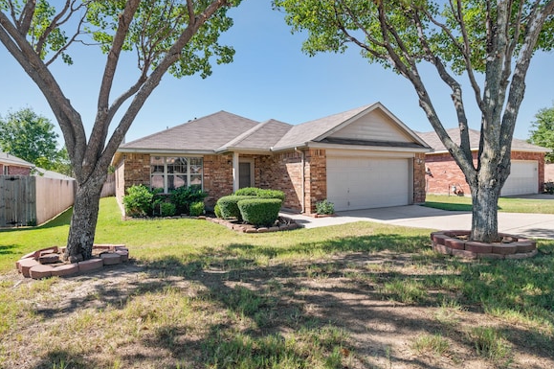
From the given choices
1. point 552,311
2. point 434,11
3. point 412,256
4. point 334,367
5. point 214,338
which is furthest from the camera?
point 434,11

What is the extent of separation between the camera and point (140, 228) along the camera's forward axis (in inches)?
385

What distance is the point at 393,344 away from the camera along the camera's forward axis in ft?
8.76

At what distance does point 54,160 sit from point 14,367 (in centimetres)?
4724

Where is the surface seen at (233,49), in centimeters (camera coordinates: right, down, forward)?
(-128, -398, 852)

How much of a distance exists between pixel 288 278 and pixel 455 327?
217 centimetres

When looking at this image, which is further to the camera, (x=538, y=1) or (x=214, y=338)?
(x=538, y=1)

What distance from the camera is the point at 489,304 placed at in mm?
3472

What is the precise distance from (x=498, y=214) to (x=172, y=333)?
42.9 ft

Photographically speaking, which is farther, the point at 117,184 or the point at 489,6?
the point at 117,184

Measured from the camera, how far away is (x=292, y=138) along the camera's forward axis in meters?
14.2

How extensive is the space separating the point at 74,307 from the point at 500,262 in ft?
21.3

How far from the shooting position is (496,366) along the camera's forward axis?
2.36m

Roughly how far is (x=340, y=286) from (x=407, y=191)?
12.7m

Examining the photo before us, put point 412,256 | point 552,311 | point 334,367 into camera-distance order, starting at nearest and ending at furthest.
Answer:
1. point 334,367
2. point 552,311
3. point 412,256

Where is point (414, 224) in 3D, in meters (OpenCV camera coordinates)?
(4.52, 1.31, 9.90)

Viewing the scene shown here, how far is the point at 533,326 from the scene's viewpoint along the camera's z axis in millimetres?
2985

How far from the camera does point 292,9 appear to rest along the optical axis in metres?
7.75

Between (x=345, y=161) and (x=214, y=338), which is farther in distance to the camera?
(x=345, y=161)

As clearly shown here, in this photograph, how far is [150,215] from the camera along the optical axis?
12.3 meters

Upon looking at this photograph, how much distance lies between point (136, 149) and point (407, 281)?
11398 mm

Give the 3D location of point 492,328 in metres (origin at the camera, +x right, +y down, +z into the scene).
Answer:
(2.06, 1.38, 2.94)

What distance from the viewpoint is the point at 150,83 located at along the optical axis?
5.47 meters
